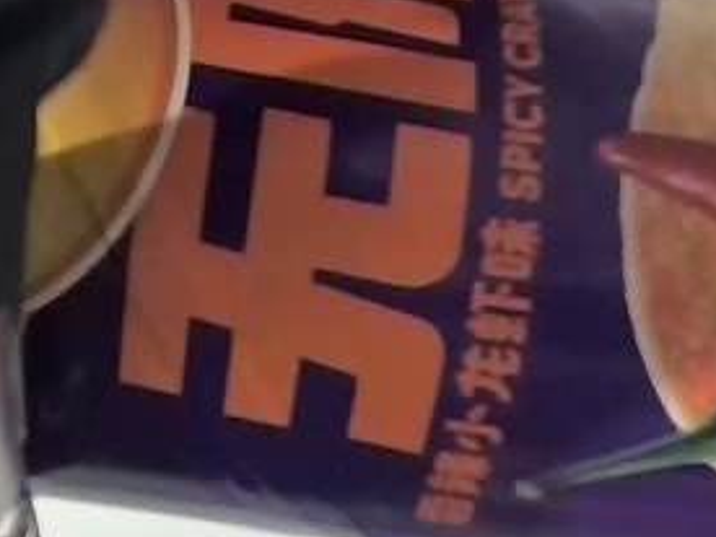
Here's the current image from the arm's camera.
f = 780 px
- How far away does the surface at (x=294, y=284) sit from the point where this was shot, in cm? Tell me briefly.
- The depth is 8.3 centimetres.
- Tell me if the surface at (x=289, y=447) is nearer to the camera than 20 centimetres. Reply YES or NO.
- YES
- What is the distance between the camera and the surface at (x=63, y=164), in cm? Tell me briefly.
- Looks like 7.7 centimetres.
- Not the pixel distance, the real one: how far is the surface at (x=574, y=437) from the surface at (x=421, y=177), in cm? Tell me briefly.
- My estimate is 3.1 centimetres.
